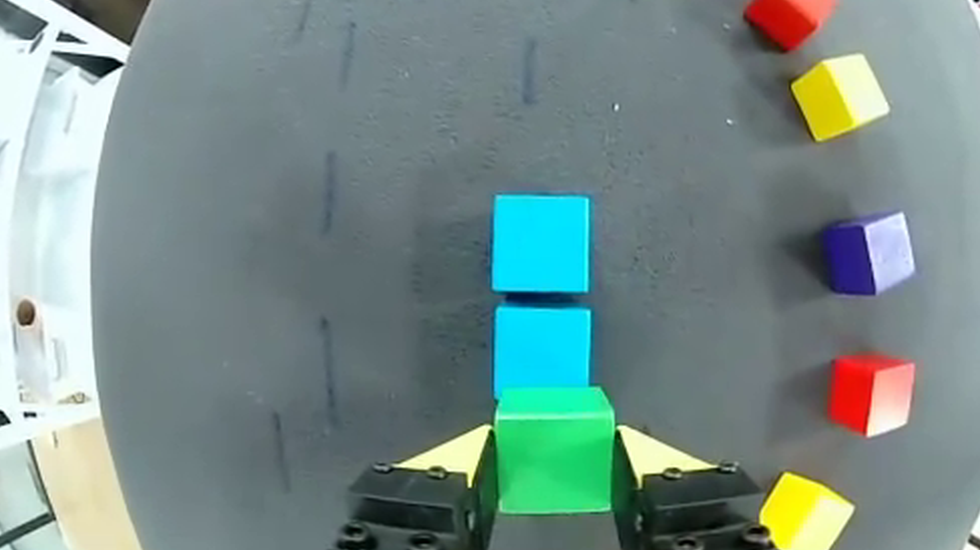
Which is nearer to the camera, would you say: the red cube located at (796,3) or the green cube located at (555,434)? the green cube
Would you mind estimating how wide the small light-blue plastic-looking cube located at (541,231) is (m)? 0.029 m
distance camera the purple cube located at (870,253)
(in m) 0.134 m
